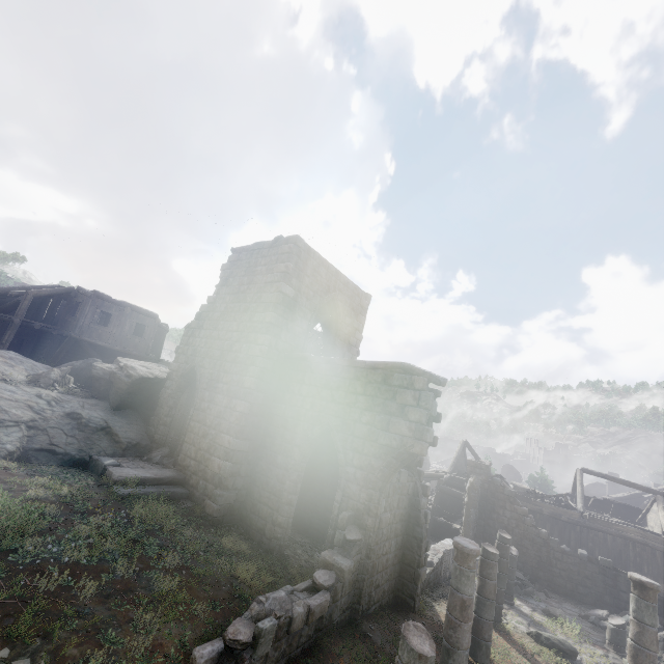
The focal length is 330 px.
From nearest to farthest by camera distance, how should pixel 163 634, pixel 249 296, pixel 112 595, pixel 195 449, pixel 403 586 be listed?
pixel 163 634
pixel 112 595
pixel 403 586
pixel 195 449
pixel 249 296

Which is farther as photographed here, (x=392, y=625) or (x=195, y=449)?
(x=195, y=449)

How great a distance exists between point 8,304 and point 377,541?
2524 cm

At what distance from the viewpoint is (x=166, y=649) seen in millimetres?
5508

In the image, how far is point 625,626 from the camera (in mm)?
12961

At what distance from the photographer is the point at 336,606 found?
7734 millimetres

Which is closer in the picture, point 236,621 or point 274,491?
point 236,621

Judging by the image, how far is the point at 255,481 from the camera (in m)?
11.6

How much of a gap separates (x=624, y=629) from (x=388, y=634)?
11.5 meters

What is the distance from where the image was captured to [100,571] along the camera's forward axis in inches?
257

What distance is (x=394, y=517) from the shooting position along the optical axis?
33.9 feet

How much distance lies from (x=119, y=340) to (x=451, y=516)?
92.9ft

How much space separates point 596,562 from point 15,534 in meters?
24.4

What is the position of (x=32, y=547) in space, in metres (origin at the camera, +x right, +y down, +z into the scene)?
(-5.72, 4.11, 6.34)

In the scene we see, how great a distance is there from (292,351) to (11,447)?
9.23 meters

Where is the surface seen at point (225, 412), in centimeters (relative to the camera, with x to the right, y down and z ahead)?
(-385, 291, 1202)

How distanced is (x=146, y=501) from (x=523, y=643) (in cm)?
1340

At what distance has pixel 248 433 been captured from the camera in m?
11.6

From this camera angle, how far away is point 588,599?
682 inches

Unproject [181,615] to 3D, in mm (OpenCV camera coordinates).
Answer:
(-2842, 5342, 6250)

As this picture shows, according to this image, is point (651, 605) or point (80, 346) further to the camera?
point (80, 346)

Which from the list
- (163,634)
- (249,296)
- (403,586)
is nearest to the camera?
(163,634)

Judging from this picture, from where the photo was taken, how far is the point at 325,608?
7191 mm
